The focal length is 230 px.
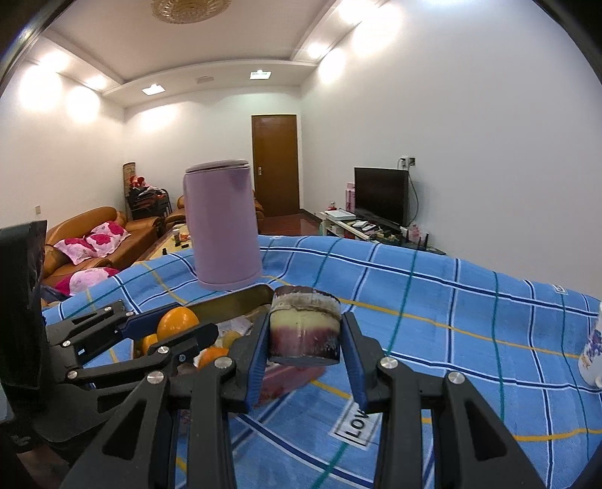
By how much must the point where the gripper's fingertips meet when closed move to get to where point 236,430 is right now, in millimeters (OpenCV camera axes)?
(-62, 118, 31)

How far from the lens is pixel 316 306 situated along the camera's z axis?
10.4 centimetres

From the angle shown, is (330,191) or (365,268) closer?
(365,268)

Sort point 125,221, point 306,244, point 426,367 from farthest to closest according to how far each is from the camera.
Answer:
1. point 125,221
2. point 306,244
3. point 426,367

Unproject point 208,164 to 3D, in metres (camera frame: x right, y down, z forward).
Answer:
(-0.154, -0.153, 0.329)

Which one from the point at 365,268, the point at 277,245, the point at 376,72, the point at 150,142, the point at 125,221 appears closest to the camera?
the point at 365,268

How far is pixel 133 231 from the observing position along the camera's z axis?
261.0cm

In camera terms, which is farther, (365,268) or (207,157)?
(207,157)

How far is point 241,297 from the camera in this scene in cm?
31.3

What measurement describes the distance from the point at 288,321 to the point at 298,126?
4.71 meters

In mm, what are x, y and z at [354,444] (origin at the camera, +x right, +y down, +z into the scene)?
(43, 157, 145)

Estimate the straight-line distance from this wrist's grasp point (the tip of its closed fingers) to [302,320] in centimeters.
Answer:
3.1

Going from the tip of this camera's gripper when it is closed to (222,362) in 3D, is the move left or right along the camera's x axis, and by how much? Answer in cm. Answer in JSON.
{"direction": "left", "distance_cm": 3.1}

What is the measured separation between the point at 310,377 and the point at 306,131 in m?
4.25

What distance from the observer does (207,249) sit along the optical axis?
0.38m

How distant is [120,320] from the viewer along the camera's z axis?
0.423 feet

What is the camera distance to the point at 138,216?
319.9 centimetres

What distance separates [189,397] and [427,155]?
1839 millimetres

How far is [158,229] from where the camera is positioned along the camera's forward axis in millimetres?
2963

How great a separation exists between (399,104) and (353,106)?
0.83 m

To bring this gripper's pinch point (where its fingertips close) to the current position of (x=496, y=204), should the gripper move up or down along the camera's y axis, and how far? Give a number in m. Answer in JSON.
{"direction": "up", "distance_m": 0.352}

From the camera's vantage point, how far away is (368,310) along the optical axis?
328 millimetres

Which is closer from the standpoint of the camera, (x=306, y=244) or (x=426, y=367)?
(x=426, y=367)

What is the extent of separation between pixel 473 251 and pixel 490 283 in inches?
47.03

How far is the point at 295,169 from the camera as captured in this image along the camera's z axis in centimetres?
428.3

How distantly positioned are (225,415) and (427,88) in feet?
6.43

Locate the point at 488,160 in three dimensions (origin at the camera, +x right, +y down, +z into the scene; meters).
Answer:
(1.080, -0.572, 0.930)
